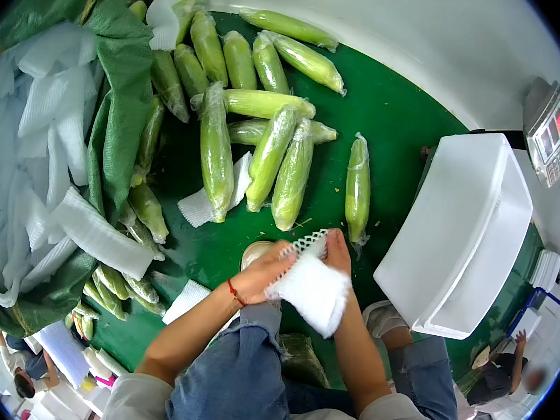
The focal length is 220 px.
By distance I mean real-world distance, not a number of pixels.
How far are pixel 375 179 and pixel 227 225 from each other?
1.176ft

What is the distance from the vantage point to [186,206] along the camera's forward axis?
450mm

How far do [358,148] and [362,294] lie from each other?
38.7cm

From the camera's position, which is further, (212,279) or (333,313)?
(212,279)

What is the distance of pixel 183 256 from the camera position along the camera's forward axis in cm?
49.8

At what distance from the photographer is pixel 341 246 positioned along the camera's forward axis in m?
0.36

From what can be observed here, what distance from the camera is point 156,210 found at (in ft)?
1.27

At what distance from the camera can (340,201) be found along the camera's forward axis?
0.48m

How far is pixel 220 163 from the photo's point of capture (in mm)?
374

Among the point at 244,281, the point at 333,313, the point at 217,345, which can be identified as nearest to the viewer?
the point at 333,313

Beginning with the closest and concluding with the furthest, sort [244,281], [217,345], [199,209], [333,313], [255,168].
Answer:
1. [333,313]
2. [217,345]
3. [244,281]
4. [255,168]
5. [199,209]

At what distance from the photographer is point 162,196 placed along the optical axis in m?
0.46

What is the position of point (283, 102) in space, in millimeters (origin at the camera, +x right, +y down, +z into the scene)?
(7, -189, 347)

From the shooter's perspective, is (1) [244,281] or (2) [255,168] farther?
(2) [255,168]

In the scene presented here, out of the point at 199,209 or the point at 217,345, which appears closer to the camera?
the point at 217,345

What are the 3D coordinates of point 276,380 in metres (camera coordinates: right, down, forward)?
(-0.001, 0.215, 0.210)

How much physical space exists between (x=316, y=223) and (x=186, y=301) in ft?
1.27

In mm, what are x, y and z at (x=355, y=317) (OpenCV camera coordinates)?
(132, 185, 324)

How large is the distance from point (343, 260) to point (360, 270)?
21.3 centimetres

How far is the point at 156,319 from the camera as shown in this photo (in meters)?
0.58

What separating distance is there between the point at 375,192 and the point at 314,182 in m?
0.15

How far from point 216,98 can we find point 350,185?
312 mm

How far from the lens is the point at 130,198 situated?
14.26 inches
